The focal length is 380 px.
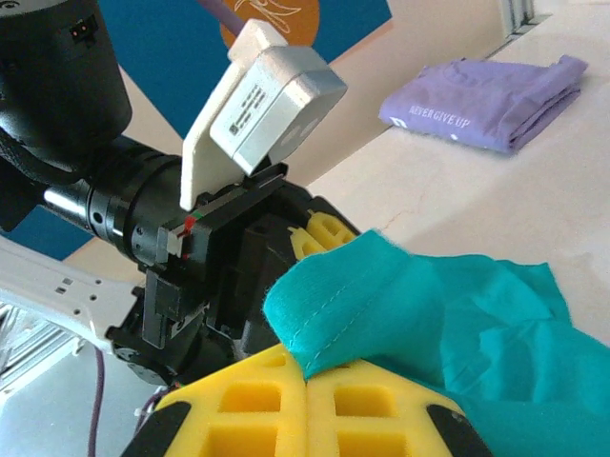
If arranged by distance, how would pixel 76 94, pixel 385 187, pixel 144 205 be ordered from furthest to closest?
pixel 385 187 → pixel 144 205 → pixel 76 94

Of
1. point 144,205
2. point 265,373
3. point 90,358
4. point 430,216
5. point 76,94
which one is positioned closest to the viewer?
point 265,373

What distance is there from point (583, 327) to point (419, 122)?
363mm

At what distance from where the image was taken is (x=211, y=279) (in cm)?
15.0

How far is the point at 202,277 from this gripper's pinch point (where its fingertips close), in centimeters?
6.7

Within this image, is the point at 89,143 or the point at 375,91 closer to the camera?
the point at 89,143

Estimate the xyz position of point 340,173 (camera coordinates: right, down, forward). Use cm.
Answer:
(6.3, -9.2, 63.0)

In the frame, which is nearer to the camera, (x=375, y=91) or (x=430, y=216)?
(x=430, y=216)

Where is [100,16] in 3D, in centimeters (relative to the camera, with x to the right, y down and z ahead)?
(-7.7, -8.1, 14.2)

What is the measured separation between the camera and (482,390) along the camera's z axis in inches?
11.45

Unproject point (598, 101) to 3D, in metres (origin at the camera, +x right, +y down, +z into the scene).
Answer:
(0.363, -0.157, 0.456)

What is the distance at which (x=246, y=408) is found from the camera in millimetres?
72

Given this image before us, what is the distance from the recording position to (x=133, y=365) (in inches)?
14.25

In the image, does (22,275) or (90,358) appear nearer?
(22,275)

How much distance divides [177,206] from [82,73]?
2.49 inches

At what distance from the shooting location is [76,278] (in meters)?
0.370

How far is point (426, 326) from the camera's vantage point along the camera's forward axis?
0.319 feet

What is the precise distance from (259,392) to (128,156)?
0.151m

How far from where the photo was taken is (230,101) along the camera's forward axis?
0.428 feet

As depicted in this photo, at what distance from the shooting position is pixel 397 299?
93mm

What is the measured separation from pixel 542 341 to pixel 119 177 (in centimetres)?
31.2

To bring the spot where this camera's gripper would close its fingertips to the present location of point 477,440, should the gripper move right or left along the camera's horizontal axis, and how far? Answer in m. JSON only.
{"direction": "right", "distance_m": 0.024}

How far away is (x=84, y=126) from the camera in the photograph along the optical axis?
0.508 ft

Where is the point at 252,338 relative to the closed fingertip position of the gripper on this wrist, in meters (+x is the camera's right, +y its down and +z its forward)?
(-0.024, 0.014, 0.070)

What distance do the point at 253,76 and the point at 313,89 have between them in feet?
0.068

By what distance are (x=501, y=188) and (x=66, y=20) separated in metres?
0.446

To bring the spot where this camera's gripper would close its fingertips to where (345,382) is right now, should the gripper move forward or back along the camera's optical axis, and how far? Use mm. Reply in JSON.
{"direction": "back", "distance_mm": 23}
